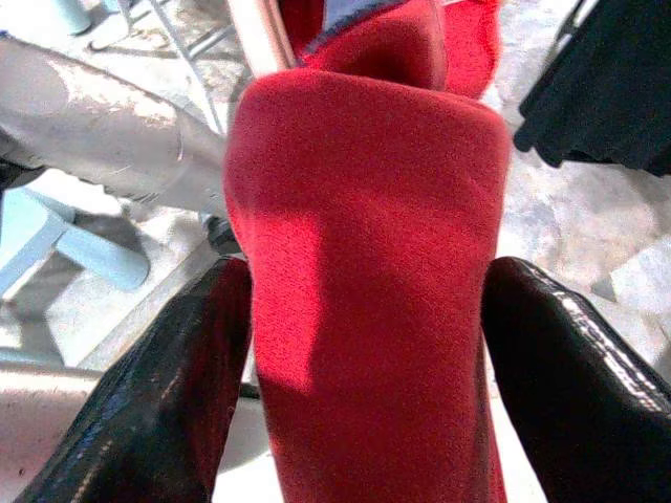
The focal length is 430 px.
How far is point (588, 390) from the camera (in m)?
0.064
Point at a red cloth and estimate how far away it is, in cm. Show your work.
Pixel: (368, 240)
Endpoints: (254, 285), (480, 288)
Apparent span = √((480 − 254)² + (288 − 285)²) = 226 px
True span ≈ 4.1 cm
Depth = focal length × true span / apparent span = 430 × 4.1 / 226 = 7.8 cm
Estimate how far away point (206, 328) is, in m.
0.075
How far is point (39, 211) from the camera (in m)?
0.737
